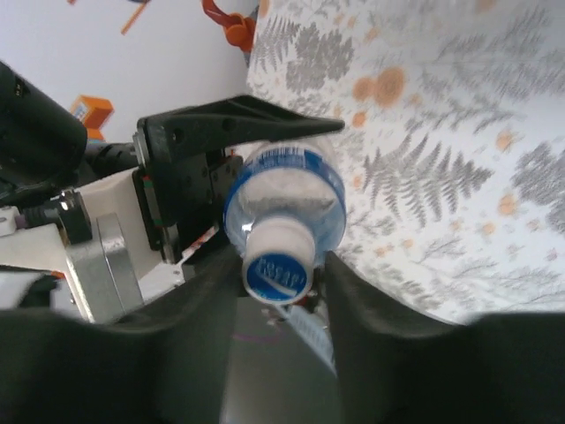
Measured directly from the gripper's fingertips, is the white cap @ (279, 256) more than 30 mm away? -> no
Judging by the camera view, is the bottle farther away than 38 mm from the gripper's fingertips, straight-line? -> no
